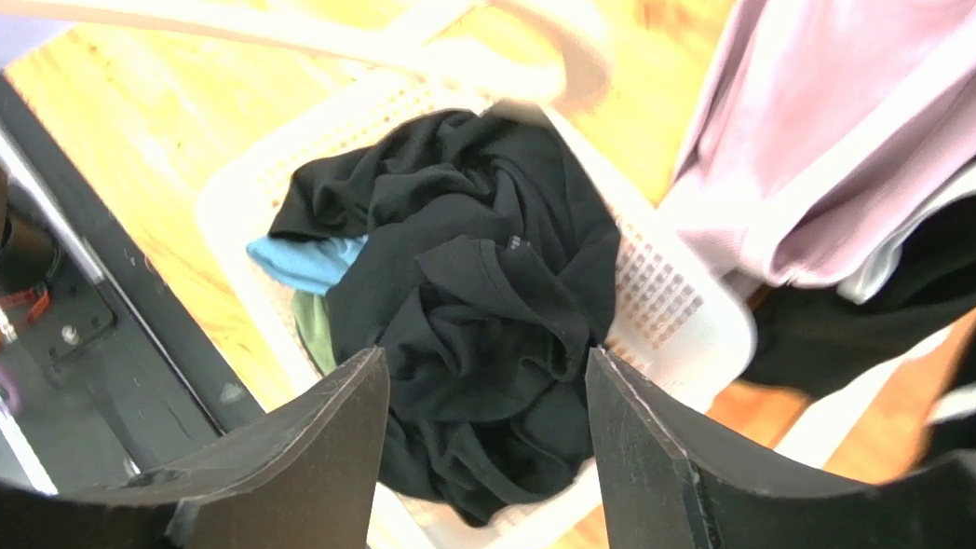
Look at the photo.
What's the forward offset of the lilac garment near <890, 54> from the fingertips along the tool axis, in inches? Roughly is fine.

6 in ahead.

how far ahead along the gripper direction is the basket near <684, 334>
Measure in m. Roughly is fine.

The basket near <684, 334> is 0.17 m ahead.

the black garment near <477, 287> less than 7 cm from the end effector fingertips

Nope.

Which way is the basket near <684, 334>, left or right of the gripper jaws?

Right!

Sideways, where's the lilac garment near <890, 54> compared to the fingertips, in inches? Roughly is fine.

For the lilac garment near <890, 54>: 7 in to the right.

